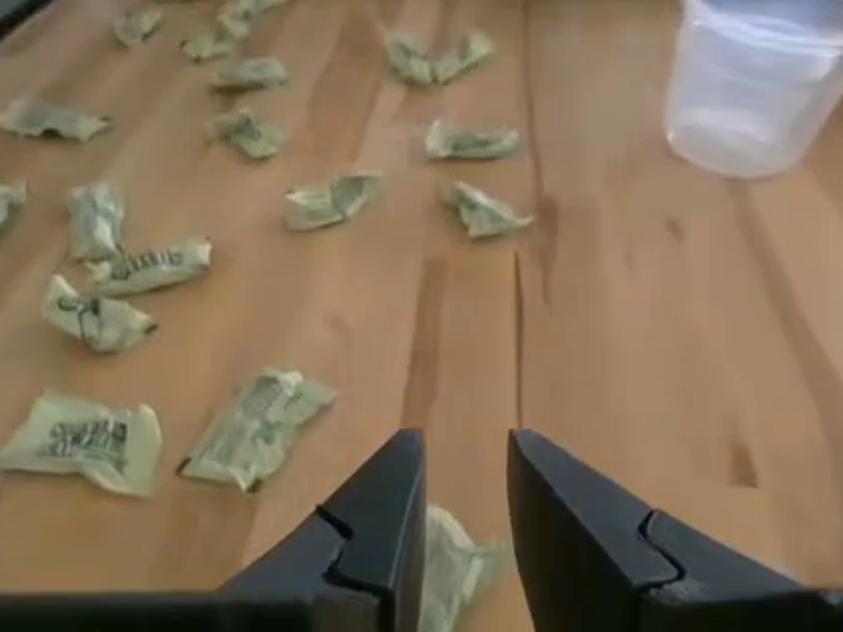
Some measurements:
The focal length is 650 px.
Looking down from my wrist, is the paper seen at 92,439 off to my left? Answer yes or no.
=> Yes.
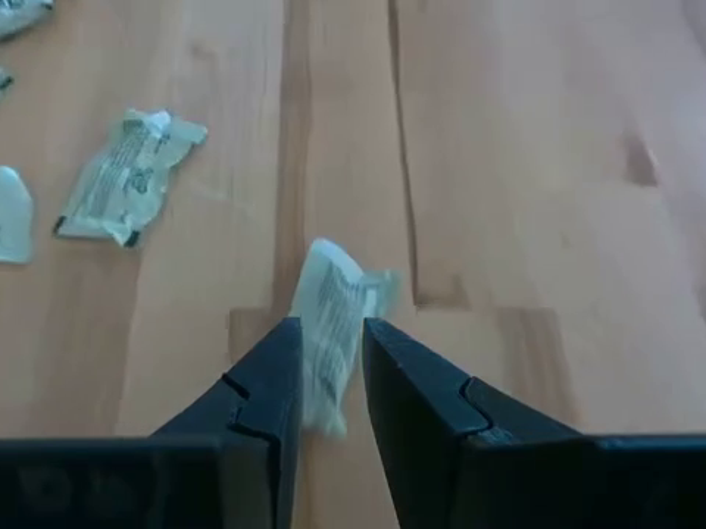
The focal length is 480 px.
Looking down from my wrist, is the paper seen at 118,193 off to my left? Answer yes or no.
=> Yes.
